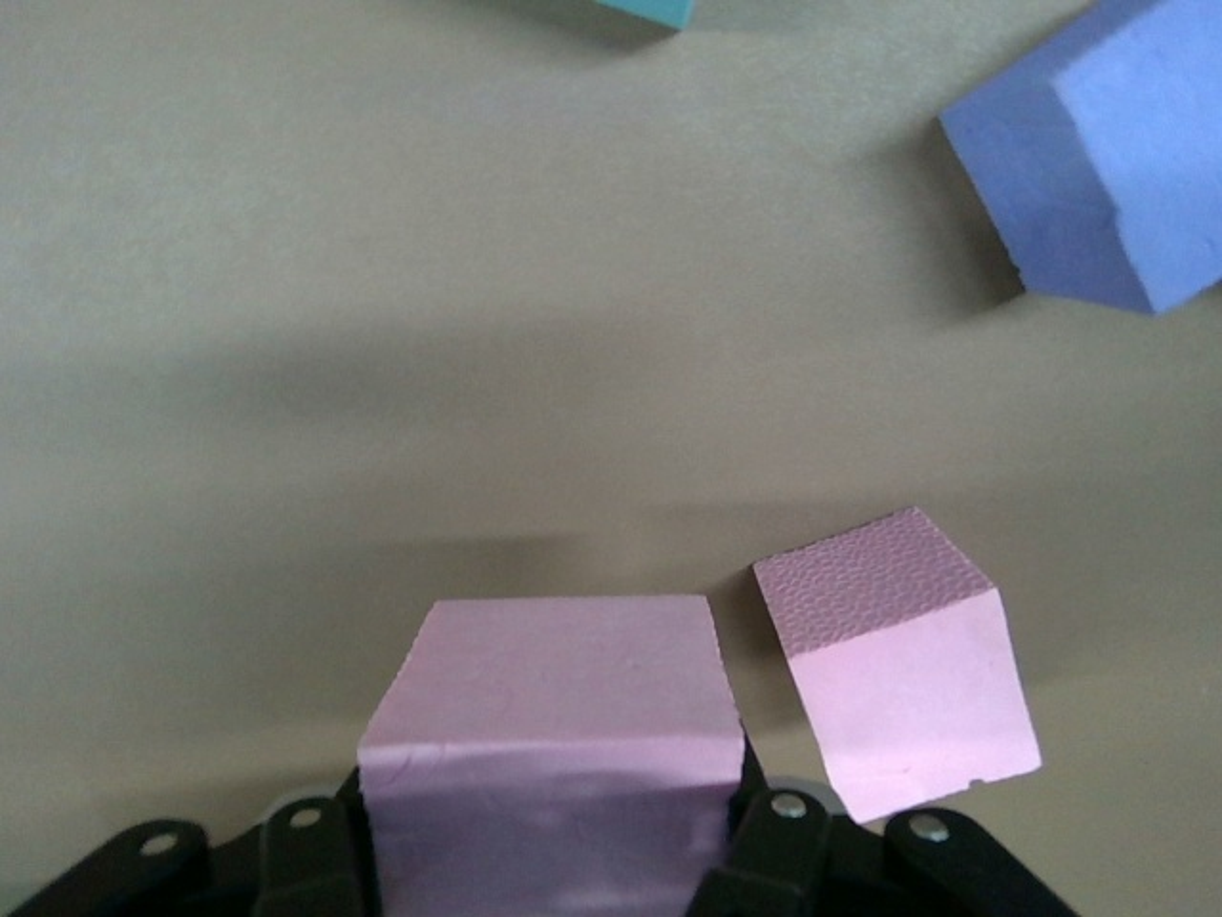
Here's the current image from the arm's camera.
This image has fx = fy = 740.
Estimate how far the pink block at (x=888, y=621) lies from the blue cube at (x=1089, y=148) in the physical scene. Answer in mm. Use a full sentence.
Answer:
A straight line from the blue cube at (x=1089, y=148) to the pink block at (x=888, y=621) would be 125 mm long.
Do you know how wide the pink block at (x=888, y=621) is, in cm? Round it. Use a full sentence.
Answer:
Measured across, the pink block at (x=888, y=621) comes to 6 cm.
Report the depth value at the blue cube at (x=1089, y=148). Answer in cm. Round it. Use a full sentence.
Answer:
The blue cube at (x=1089, y=148) appears at a camera distance of 16 cm.
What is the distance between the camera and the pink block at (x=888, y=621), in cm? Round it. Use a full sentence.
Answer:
The camera is separated from the pink block at (x=888, y=621) by 20 cm.
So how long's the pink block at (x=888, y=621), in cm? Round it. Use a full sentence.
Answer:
Measured end to end, the pink block at (x=888, y=621) is approximately 8 cm.
